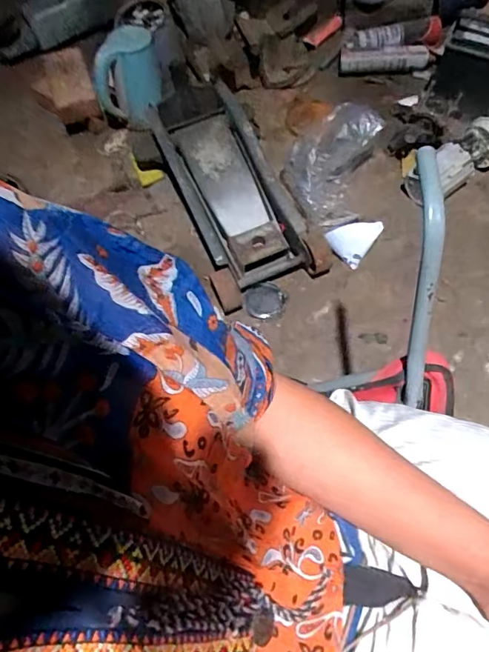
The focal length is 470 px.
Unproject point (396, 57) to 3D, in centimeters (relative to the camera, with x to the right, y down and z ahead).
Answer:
(41.7, -73.9, 130.4)

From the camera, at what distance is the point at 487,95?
44.75 inches

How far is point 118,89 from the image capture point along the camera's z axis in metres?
1.242

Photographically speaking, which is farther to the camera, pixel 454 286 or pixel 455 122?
pixel 455 122

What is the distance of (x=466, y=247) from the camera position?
3.523 ft

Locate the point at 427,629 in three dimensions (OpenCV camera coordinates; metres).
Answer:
(0.150, 0.249, 0.389)

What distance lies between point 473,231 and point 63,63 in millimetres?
1145

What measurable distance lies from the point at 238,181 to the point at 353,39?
694mm

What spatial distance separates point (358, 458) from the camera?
0.376 meters

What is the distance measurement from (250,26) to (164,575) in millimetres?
1400

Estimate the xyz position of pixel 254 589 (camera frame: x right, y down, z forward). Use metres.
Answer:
(0.007, 0.182, 0.327)

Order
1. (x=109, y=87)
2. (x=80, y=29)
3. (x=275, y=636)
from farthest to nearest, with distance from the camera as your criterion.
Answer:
1. (x=80, y=29)
2. (x=109, y=87)
3. (x=275, y=636)

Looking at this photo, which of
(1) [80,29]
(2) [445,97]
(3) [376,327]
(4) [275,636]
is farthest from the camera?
(1) [80,29]

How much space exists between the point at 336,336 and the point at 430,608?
0.666m

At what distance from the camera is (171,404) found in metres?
0.291

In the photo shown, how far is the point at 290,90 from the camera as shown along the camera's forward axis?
4.376 ft

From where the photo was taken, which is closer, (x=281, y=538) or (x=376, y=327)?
(x=281, y=538)

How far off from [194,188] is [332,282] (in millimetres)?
383

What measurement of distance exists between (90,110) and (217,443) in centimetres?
120.6

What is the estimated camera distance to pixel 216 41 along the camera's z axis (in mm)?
1364

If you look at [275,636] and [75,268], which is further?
[275,636]

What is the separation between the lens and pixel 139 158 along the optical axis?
124.0cm

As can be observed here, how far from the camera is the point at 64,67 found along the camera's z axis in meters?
1.273
